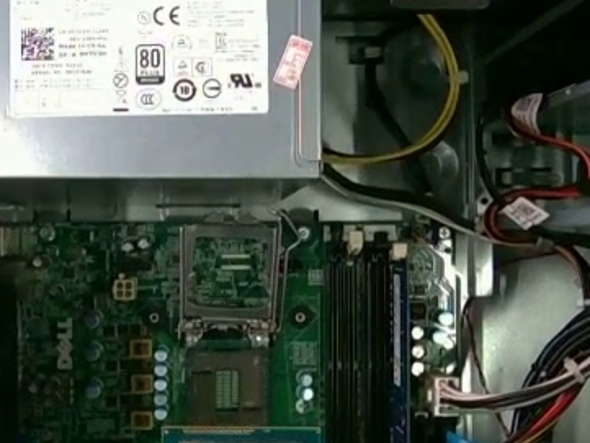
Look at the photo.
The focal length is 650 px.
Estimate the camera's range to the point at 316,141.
approximately 19.7 centimeters
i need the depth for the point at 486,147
approximately 35.6 centimeters
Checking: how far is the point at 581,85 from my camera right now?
approximately 27.0 centimeters
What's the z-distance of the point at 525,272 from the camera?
approximately 36.9 centimeters
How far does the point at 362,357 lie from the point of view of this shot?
approximately 33.4 centimeters
